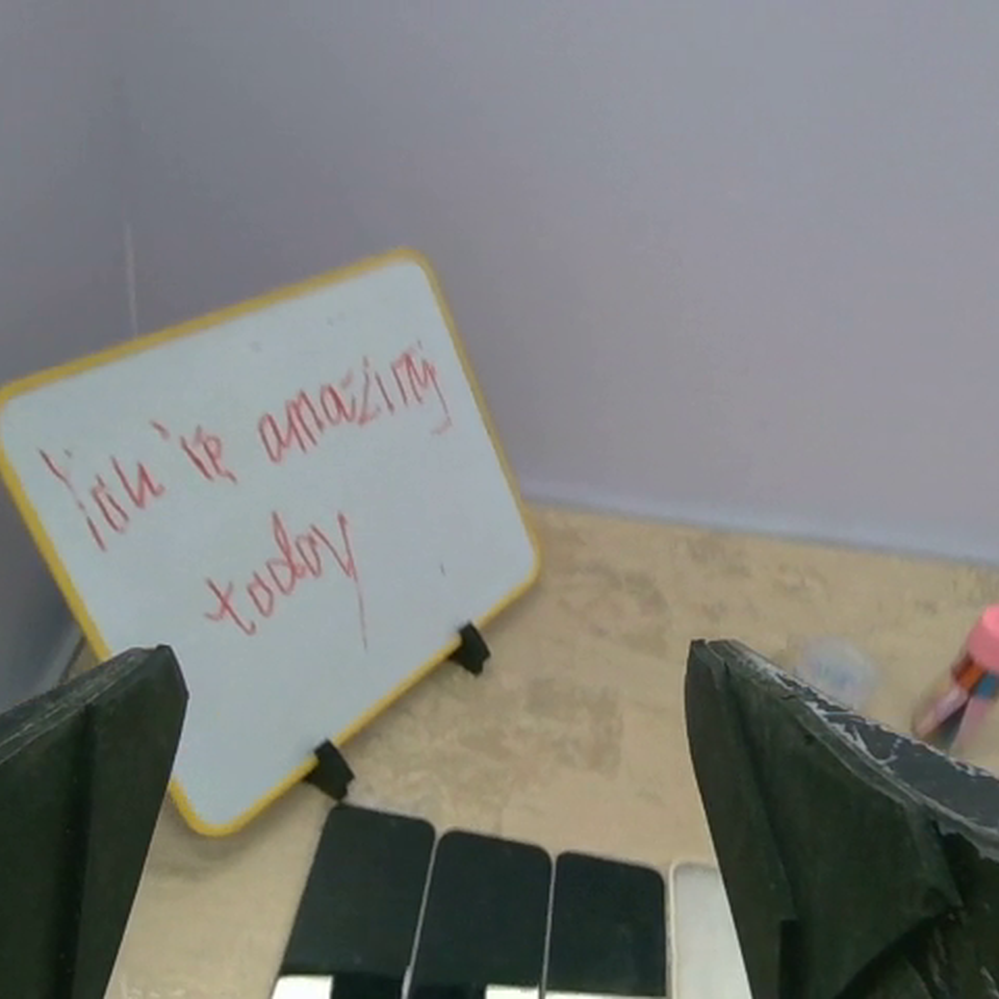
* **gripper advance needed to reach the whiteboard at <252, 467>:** 0.31 m
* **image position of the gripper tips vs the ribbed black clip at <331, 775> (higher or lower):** higher
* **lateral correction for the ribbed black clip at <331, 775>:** left
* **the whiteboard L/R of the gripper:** left
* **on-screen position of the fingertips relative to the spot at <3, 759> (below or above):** above
